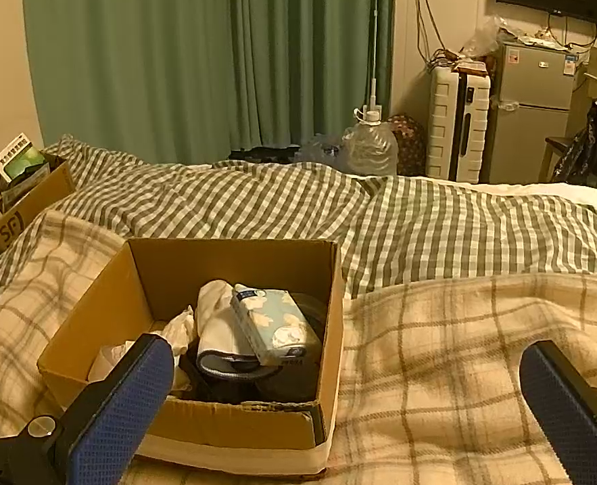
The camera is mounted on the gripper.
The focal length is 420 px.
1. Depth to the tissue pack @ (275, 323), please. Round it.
I'd say 31 cm.
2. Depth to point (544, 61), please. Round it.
I'd say 163 cm.
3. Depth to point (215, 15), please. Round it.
I'd say 198 cm.
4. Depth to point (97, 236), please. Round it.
I'd say 48 cm.
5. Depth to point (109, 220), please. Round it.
I'd say 51 cm.
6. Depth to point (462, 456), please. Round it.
I'd say 28 cm.
